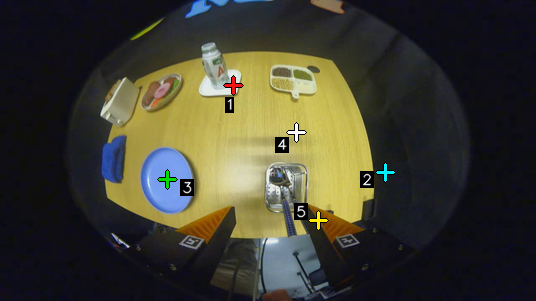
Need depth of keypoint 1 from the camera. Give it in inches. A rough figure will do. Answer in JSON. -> {"estimate_in": 15}
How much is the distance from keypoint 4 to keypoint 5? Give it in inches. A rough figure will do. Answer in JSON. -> {"estimate_in": 12}
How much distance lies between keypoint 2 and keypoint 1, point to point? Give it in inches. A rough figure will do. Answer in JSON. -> {"estimate_in": 24}
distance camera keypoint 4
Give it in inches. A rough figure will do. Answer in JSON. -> {"estimate_in": 14}
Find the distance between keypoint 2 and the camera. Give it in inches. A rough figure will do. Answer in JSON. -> {"estimate_in": 14}
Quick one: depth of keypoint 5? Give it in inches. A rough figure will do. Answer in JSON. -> {"estimate_in": 4}
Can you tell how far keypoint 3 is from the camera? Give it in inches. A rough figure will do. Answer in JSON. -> {"estimate_in": 12}
